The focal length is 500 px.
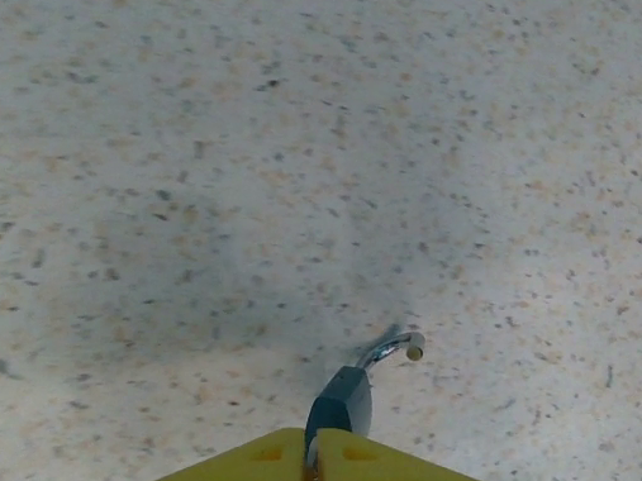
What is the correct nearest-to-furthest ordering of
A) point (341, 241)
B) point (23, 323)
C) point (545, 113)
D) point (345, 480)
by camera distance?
point (345, 480) → point (23, 323) → point (341, 241) → point (545, 113)

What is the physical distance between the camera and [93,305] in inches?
4.93

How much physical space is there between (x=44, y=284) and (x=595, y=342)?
6.91 inches

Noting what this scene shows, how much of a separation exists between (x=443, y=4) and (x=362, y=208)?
0.068 m

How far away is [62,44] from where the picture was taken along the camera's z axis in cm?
12.4

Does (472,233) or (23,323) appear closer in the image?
(23,323)

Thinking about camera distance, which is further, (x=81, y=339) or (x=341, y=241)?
(x=341, y=241)

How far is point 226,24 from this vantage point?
5.37 inches

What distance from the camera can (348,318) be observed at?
0.146 m

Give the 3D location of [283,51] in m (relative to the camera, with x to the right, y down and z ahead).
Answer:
(-0.011, -0.053, 0.141)

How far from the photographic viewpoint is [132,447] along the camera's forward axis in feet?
0.418

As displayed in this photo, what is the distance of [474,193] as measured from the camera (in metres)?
0.159

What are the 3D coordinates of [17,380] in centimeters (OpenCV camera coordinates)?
(-7.7, 3.5, 11.9)

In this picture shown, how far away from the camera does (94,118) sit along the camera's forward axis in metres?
0.126

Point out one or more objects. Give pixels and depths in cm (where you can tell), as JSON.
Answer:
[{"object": "table", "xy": [150, 151], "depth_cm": 13.0}, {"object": "key", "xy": [342, 398]}]

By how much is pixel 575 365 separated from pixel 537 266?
3.8 cm

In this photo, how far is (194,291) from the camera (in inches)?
5.24

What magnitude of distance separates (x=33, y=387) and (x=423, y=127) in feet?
0.429
